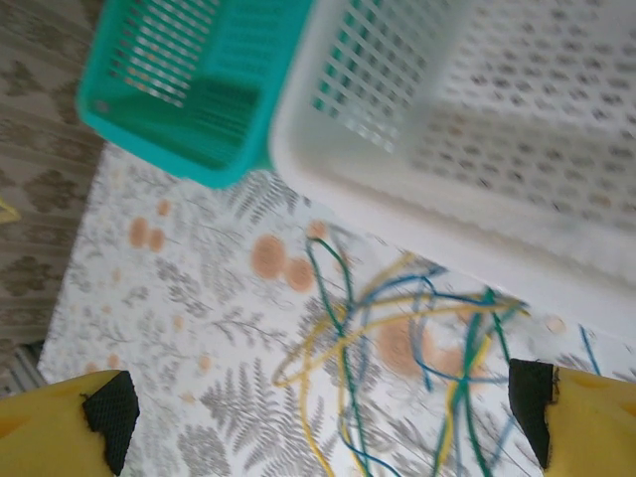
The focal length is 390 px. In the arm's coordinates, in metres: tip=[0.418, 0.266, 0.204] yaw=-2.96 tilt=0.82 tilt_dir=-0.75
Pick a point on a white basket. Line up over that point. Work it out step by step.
White basket: at (462, 129)
Going straight down, the gripper lands at: (482, 338)
Offset right in the image ≈ 0.001 m
Offset up in the image ≈ 0.141 m
Image right, in the arm's axes = (cos(yaw), sin(yaw)) = (cos(-2.96), sin(-2.96)) = (-0.984, -0.181)
Image up, in the arm's axes = (-sin(yaw), cos(yaw)) = (0.181, -0.984)
Move = offset right × image right + offset up × image up = 0.001 × (-0.984, -0.181) + 0.141 × (0.181, -0.984) = (0.025, -0.139) m
New position = tip + move = (0.418, 0.266) + (0.025, -0.139) = (0.443, 0.127) m
Length of the move = √(0.025² + (-0.139)²) = 0.141 m
Lined up to begin with (within 0.02 m)? 0.141 ≥ 0.02, so no
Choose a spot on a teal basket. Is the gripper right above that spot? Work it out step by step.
Teal basket: at (184, 75)
Going straight down, the gripper lands at: (482, 338)
Offset right in the image ≈ -0.279 m
Offset up in the image ≈ 0.278 m
Image right, in the arm's axes = (cos(yaw), sin(yaw)) = (cos(-2.96), sin(-2.96)) = (-0.984, -0.181)
Image up, in the arm's axes = (-sin(yaw), cos(yaw)) = (0.181, -0.984)
Move = offset right × image right + offset up × image up = -0.279 × (-0.984, -0.181) + 0.278 × (0.181, -0.984) = (0.325, -0.223) m
New position = tip + move = (0.418, 0.266) + (0.325, -0.223) = (0.743, 0.043) m
Length of the move = √(0.325² + (-0.223)²) = 0.394 m
Lined up (within 0.02 m)? 0.394 ≥ 0.02, so no
